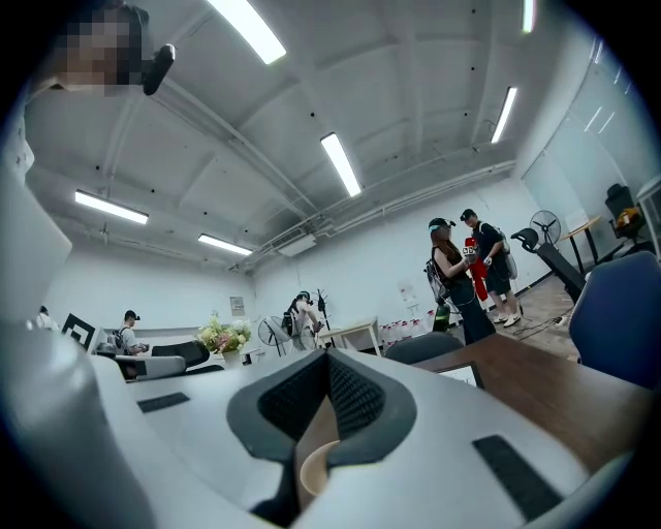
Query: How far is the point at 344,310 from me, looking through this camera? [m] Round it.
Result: 3.27 m
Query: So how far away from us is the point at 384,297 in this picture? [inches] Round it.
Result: 117 in
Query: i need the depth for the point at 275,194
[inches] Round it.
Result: 98 in
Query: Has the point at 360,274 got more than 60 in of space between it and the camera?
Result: Yes
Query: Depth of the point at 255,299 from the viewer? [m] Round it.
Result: 4.37 m
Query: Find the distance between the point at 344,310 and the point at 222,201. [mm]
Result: 3209 mm
